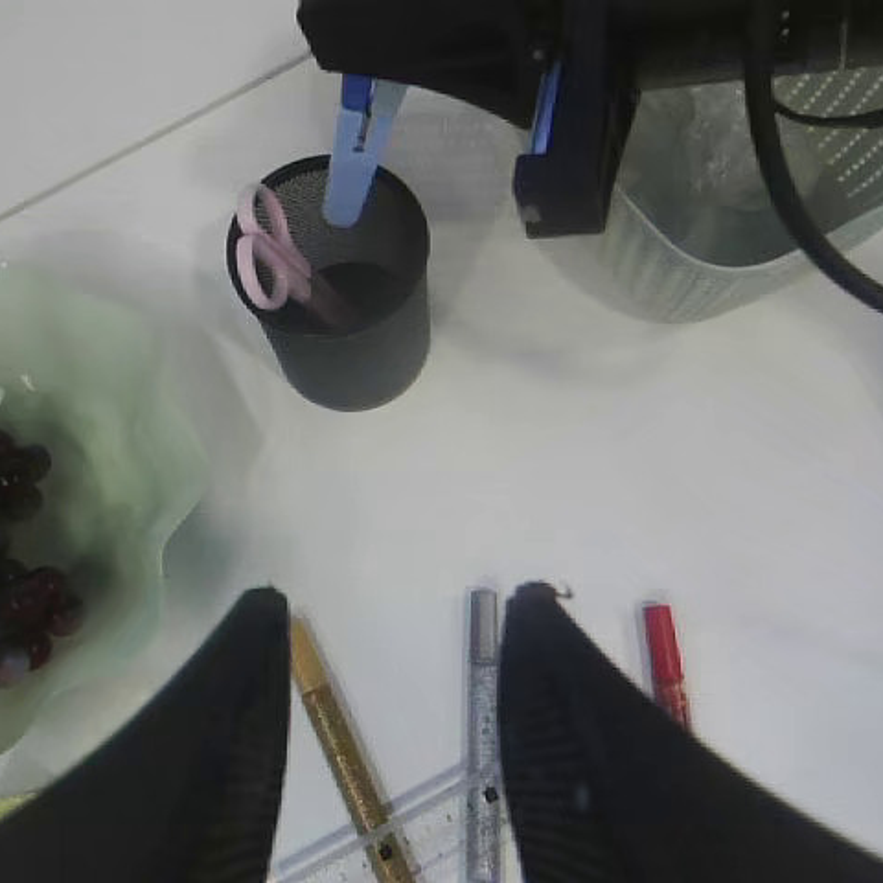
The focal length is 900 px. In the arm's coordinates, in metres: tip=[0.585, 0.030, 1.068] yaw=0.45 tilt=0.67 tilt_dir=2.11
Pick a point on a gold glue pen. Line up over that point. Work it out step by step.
Gold glue pen: pixel (343, 751)
Spot straight below the gripper: (435, 683)
Gap right in the picture ≈ -0.041 m
Gap up in the picture ≈ -0.029 m
Picture right, in the arm's axes = (cos(yaw), sin(yaw)) = (cos(0.45), sin(0.45)) = (0.900, 0.435)
Picture up, in the arm's axes = (-sin(yaw), cos(yaw)) = (-0.435, 0.900)
Move = gap right × picture right + gap up × picture up = -0.041 × (0.900, 0.435) + (-0.029) × (-0.435, 0.900) = (-0.024, -0.044) m
Target = tip + move = (0.585, 0.030) + (-0.024, -0.044) = (0.561, -0.014) m
Length of the move = √((-0.024)² + (-0.044)²) = 0.050 m
Lined up before the move (within 0.02 m)? 0.050 ≥ 0.02, so no
